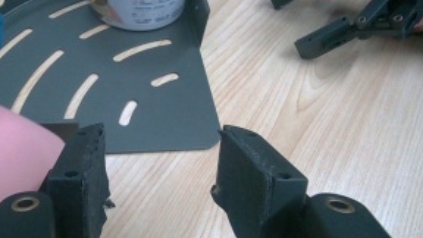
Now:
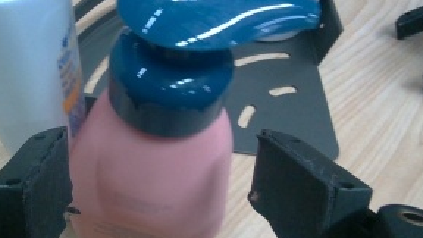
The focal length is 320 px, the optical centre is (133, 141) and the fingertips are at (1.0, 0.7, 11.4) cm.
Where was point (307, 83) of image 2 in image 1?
[189, 67]
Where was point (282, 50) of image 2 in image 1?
[164, 37]
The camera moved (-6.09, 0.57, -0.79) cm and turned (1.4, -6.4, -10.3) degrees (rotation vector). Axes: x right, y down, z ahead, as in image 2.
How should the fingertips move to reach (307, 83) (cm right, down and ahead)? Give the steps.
In image 1: (189, 67)
Lens distortion: small
Without the rotation = (189, 67) rotated by (-1.4, 6.4, 10.3) degrees = (238, 88)
Parallax in x = 238 - 307 = -69 px
Pixels from centre = 238 - 133 = 105 px
Depth = (focal length * move right - pixels from centre * move ahead) / parallax = (320 * (-6.09) - 105 * (-0.79)) / (-69) = (-1948.8 - (-82.95)) / (-69) = -1865.85 / (-69) = 27.0 cm
Right of the camera ≈ 14.8 cm
Down from the camera ≈ -5.0 cm
Offset = (right, down, depth) - fingertips = (14.8, -5.0, 27.0) - (1.0, 0.7, 11.4) = (13.8, -5.7, 15.6) cm
Between the fingers? no
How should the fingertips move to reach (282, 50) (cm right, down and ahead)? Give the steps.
In image 1: (164, 37)
Lens distortion: small
Without the rotation = (164, 37) rotated by (-1.4, 6.4, 10.3) degrees = (218, 54)
Parallax in x = 218 - 282 = -64 px
Pixels from centre = 218 - 133 = 85 px
Depth = (focal length * move right - pixels from centre * move ahead) / parallax = (320 * (-6.09) - 85 * (-0.79)) / (-64) = (-1948.8 - (-67.15)) / (-64) = -1881.65 / (-64) = 29.4 cm
Right of the camera = (x - centre x) * depth / focal length = (282 - 133) * 29.4 / 320 = 13.7 cm
Down from the camera = (y - centre y) * depth / focal length = (50 - 141) * 29.4 / 320 = -8.4 cm
Offset = (right, down, depth) - fingertips = (13.7, -8.4, 29.4) - (1.0, 0.7, 11.4) = (12.7, -9.1, 18.0) cm
Between the fingers? no
